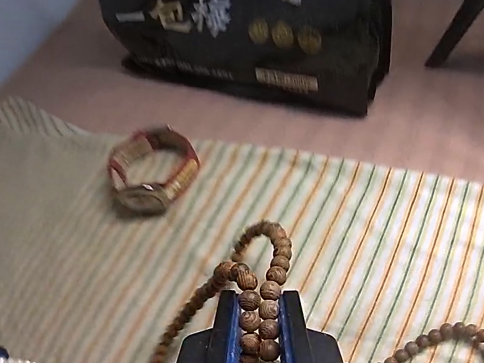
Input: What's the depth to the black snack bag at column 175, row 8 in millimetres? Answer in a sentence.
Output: From where the picture was taken, the black snack bag at column 175, row 8 is about 261 millimetres away.
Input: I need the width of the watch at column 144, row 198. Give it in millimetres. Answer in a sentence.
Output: To grasp the watch at column 144, row 198, the gripper must open about 60 millimetres.
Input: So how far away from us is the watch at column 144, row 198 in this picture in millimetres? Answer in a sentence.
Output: The watch at column 144, row 198 is at a depth of 222 millimetres.
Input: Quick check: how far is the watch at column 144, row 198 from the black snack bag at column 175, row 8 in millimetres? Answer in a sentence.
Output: The watch at column 144, row 198 and the black snack bag at column 175, row 8 are 152 millimetres apart.
